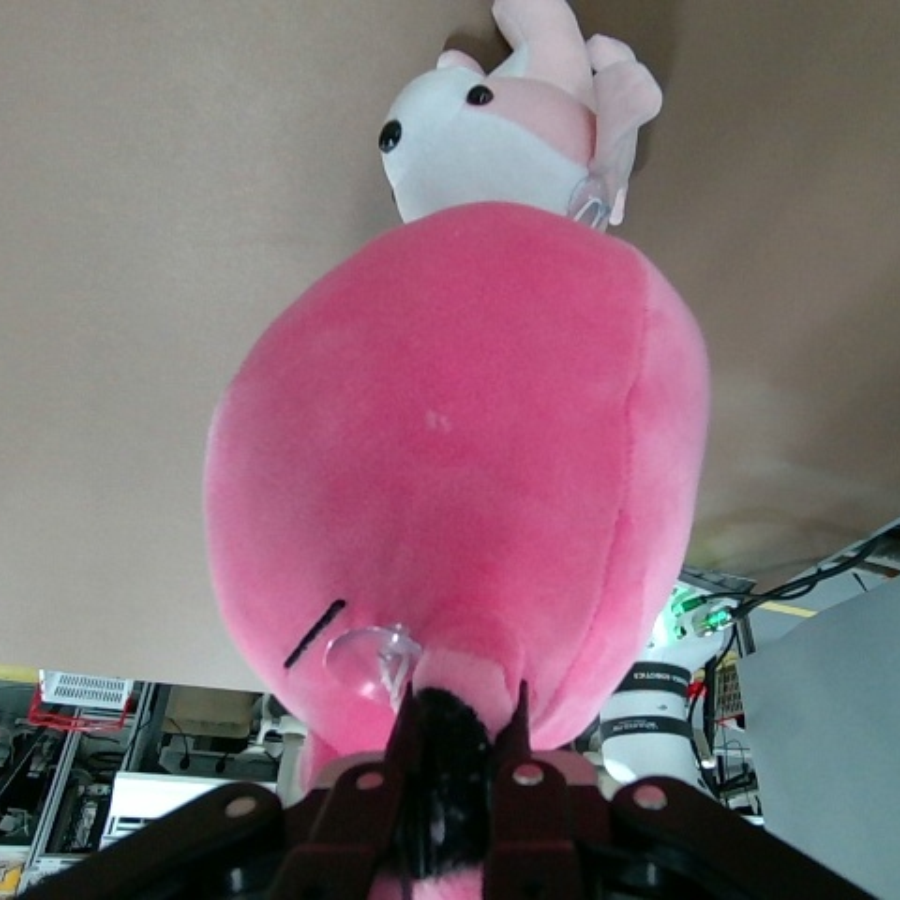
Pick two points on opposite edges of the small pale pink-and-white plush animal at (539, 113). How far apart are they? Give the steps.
True size ≈ 11.5 cm
Edges: (390, 107), (656, 118)
Apparent size = √((656 - 390)² + (118 - 107)²) = 266 px
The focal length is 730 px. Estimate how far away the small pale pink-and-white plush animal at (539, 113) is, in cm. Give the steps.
Depth = focal length · true size / apparent size = 730 · 11.5 / 266 = 31.6 cm
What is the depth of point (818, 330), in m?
0.60
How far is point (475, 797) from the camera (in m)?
0.12
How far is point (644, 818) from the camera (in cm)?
10.5
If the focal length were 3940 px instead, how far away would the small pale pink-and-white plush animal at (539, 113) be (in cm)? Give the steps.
Depth = focal length · true size / apparent size = 3940 · 11.5 / 266 = 170.3 cm
